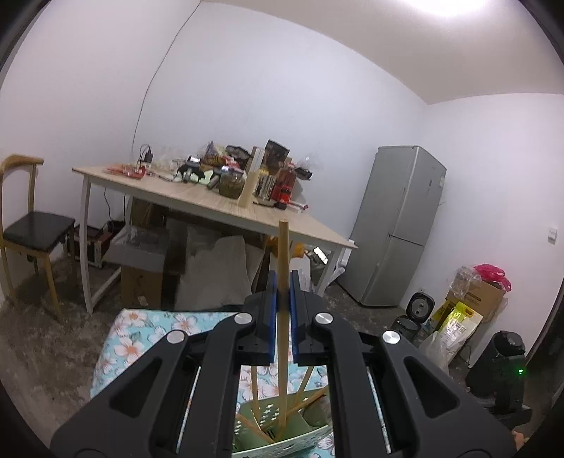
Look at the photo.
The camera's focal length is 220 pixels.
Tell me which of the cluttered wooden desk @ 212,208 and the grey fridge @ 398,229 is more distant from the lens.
grey fridge
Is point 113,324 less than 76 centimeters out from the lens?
yes
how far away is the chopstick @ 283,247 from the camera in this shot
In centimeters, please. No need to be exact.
11
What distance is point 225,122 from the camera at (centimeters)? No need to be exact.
179
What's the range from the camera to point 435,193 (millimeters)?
1790
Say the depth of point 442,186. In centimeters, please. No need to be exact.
180
